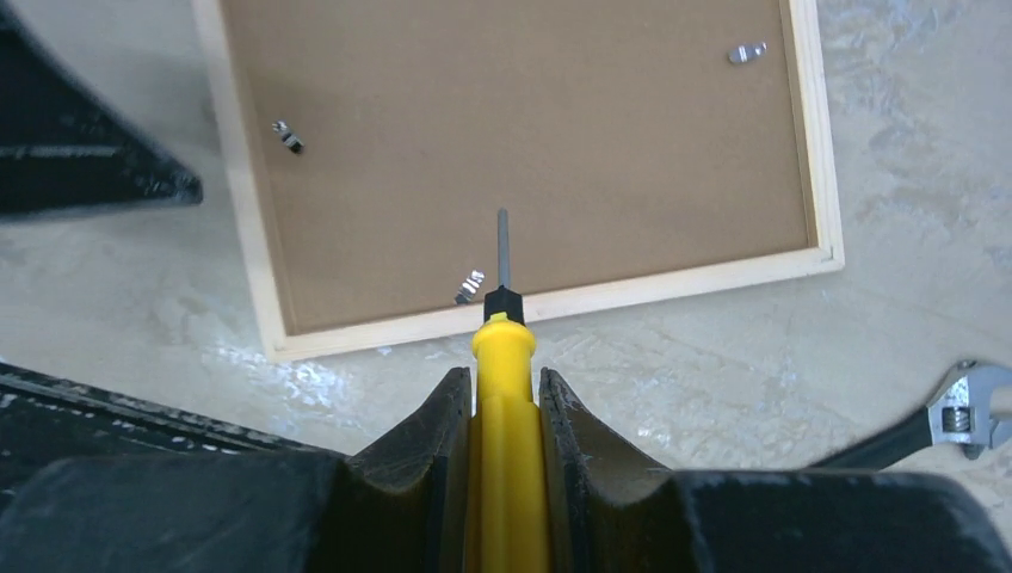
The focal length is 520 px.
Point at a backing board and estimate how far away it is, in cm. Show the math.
Location: (526, 133)
Opposite edges: (227, 182), (828, 114)
Apparent size = sqrt((828 - 227)**2 + (182 - 114)**2) = 605 px
Physical size ~ 34.7 cm
Distance = focal length * physical size / apparent size = 520 * 34.7 / 605 = 29.8 cm
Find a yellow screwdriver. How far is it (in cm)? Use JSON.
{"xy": [504, 346], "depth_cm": 13.6}
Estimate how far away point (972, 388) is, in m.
0.305
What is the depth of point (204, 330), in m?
0.316
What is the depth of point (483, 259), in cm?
30.1
